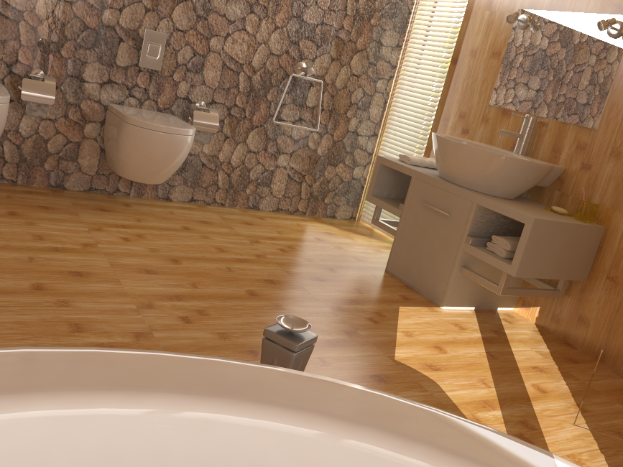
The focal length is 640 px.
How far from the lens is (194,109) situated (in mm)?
3631

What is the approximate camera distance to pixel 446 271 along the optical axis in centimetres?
307

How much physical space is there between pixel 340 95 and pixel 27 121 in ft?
6.16

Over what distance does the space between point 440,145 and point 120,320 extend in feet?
5.90

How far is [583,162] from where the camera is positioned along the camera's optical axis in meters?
3.05

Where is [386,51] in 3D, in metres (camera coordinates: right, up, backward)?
(0.49, 1.19, -4.14)

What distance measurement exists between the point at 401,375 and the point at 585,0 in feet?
6.93

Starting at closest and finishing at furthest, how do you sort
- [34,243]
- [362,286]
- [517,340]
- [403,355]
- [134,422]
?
1. [134,422]
2. [403,355]
3. [34,243]
4. [517,340]
5. [362,286]

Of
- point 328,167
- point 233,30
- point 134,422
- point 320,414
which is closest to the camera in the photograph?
point 134,422

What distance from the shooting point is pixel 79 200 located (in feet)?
10.9

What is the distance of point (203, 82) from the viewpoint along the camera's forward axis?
3.61 m

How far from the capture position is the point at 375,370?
2.22m

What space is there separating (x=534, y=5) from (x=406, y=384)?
226cm

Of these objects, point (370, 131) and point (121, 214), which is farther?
point (370, 131)

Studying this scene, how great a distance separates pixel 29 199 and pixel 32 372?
2.97 m

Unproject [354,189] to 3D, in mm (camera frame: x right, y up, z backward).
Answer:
(296, 304, -4385)

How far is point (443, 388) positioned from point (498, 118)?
1.83 metres

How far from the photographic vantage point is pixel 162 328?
6.96 feet

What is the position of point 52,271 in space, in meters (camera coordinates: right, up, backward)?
(-0.96, -0.14, -2.35)

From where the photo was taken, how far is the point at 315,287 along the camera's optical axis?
2.92 meters

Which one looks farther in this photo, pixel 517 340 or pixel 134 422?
pixel 517 340

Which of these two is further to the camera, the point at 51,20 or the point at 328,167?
the point at 328,167

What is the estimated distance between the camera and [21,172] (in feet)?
10.8
